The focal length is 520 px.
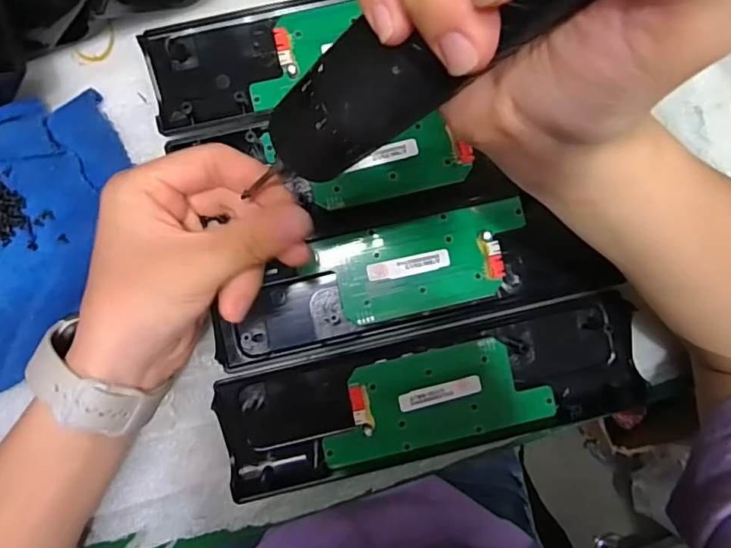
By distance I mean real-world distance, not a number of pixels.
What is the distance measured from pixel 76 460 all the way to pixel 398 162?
0.742ft

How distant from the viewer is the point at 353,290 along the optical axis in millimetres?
306

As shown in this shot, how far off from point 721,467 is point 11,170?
0.412 m

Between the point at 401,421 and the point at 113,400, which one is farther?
the point at 401,421

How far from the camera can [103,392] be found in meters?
0.218

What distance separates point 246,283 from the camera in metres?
0.231

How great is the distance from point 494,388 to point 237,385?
15.0 cm

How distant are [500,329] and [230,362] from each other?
6.45 inches

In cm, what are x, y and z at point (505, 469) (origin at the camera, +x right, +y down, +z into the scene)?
(13.8, 19.3, 51.6)

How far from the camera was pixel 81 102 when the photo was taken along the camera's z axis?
0.987 ft

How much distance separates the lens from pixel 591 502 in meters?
1.113

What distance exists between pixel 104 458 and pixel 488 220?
0.788ft

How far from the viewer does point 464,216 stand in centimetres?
31.1

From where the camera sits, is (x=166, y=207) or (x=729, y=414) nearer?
(x=166, y=207)

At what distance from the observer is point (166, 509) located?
0.307 metres

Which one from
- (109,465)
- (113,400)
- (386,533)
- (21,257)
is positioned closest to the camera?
(113,400)

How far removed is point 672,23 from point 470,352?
8.78 inches

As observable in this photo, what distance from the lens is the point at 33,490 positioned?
0.751 feet

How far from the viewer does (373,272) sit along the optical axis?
12.13 inches

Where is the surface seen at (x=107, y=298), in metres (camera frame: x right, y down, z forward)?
(-0.108, 0.010, 0.216)

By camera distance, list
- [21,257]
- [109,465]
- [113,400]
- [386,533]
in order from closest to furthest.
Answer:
[113,400] < [109,465] < [21,257] < [386,533]

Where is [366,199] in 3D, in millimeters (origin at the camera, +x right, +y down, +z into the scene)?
(0, -44, 308)

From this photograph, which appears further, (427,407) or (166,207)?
(427,407)
